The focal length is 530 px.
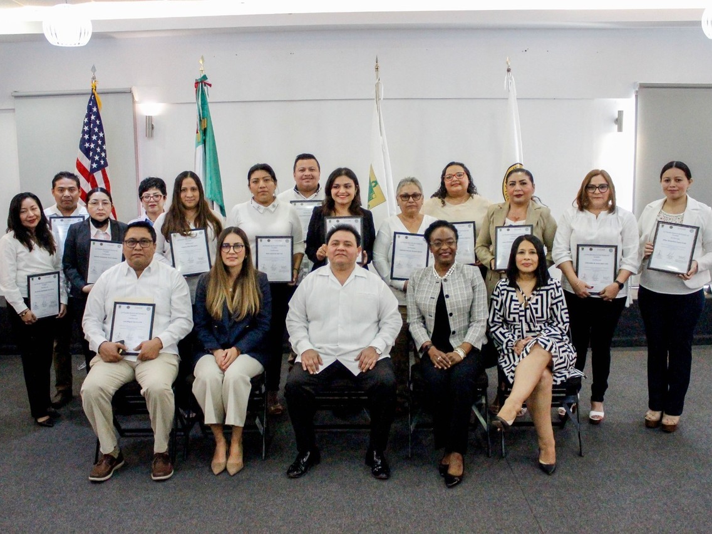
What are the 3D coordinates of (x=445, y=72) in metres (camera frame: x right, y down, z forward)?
(0.95, -2.06, 5.65)

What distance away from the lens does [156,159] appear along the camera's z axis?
5.84 m

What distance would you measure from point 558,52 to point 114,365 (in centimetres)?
521

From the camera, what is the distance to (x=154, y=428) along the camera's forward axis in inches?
115

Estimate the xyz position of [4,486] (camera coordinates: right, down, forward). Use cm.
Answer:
(-185, 116, 281)

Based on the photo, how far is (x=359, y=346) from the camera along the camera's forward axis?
3004 mm

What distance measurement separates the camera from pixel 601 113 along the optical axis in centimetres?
571

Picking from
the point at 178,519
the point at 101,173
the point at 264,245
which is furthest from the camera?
the point at 101,173

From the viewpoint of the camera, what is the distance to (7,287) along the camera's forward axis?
11.5 ft

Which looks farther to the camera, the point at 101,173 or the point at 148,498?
the point at 101,173

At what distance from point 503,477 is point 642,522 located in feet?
2.19

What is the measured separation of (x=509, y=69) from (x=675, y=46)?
1844mm

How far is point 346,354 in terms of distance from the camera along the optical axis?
2.98 metres

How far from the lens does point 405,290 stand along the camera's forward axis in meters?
3.51

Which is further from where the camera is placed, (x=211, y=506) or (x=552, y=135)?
(x=552, y=135)

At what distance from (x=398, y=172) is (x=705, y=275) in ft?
10.5

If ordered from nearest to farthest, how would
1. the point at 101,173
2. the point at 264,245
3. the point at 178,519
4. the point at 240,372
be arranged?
the point at 178,519, the point at 240,372, the point at 264,245, the point at 101,173

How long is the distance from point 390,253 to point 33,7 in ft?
14.8

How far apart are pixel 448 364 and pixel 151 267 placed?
1810 millimetres

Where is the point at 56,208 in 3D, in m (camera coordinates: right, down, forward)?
(-2.39, -0.46, 4.26)

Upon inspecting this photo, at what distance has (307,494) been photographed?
8.84 feet

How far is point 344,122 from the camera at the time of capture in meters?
5.75

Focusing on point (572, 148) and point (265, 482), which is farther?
point (572, 148)
